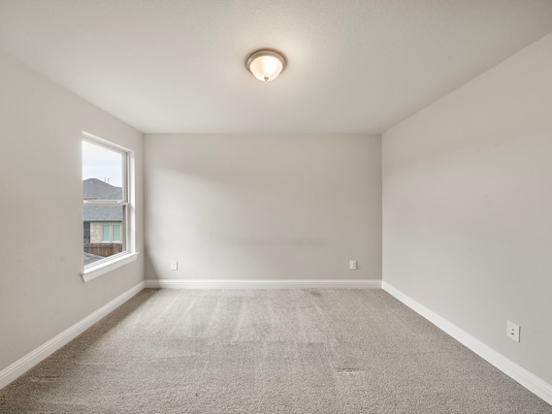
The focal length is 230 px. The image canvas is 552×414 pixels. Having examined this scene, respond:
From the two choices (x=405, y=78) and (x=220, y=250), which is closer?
(x=405, y=78)

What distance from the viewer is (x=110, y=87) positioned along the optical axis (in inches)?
78.1

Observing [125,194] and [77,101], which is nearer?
[77,101]

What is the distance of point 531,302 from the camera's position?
1.60 meters

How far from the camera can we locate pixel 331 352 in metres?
1.94

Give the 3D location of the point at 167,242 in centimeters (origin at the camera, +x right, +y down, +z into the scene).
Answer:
(-160, 53, 334)

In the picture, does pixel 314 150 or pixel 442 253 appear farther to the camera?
pixel 314 150

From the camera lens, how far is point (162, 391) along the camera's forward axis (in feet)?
4.91

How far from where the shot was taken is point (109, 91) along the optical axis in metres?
2.05

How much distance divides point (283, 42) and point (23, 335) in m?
2.72

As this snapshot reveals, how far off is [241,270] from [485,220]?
2752mm

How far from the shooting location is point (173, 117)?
2712 mm

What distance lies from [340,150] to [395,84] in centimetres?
143

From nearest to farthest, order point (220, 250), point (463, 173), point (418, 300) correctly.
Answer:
point (463, 173)
point (418, 300)
point (220, 250)

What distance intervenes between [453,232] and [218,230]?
2.73 meters

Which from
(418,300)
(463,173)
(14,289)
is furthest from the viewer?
(418,300)

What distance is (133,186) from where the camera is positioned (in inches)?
121

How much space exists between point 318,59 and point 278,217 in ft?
7.07

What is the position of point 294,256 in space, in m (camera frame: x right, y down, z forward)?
(0.26, 0.73, 3.44)

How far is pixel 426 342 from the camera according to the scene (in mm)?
2097

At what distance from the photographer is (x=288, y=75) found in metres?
1.83

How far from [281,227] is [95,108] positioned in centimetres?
260

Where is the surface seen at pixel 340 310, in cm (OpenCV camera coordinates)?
(73, 120, 272)
